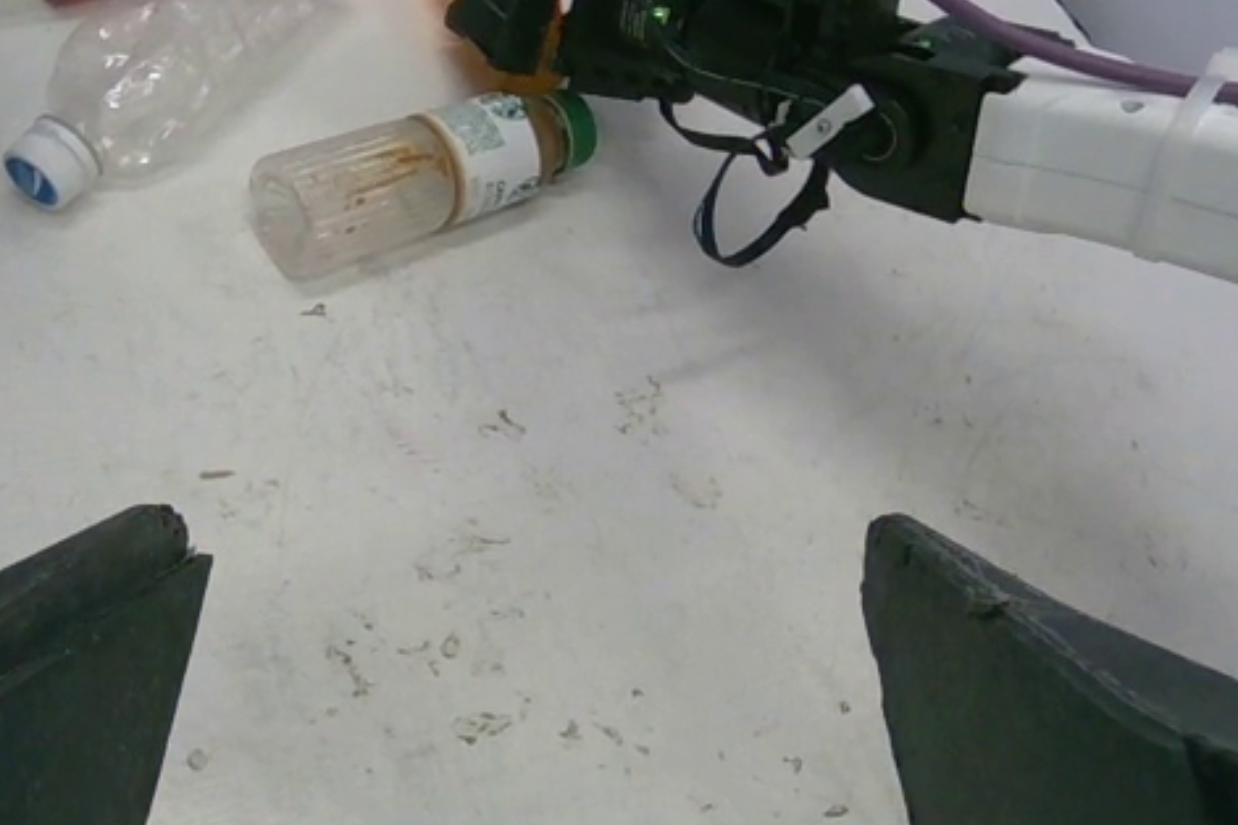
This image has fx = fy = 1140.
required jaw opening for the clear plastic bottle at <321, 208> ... 49 millimeters
